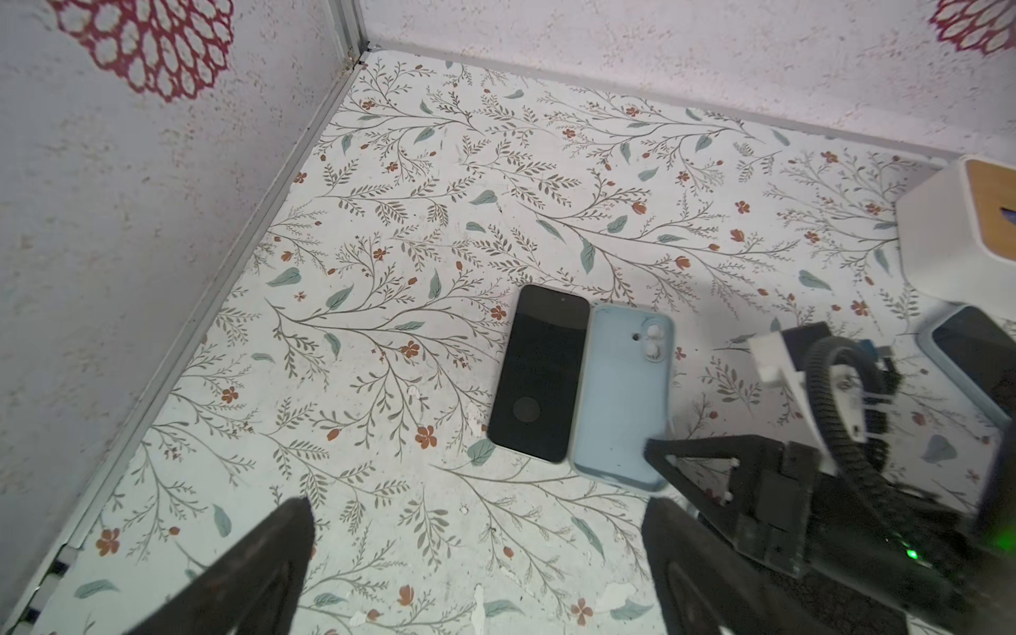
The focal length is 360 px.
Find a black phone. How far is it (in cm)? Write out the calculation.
Location: (538, 373)
Opposite edges: (524, 453), (562, 292)
Apparent size = sqrt((562 - 524)^2 + (453 - 292)^2) = 165 px
Real size ≈ 14.5 cm
Distance from the camera = focal length * real size / apparent size = 360 * 14.5 / 165 = 31.6 cm
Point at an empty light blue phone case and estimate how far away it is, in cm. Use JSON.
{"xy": [622, 395], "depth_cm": 31.2}
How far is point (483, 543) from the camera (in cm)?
27.1
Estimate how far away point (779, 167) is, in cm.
41.2
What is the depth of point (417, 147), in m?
0.43
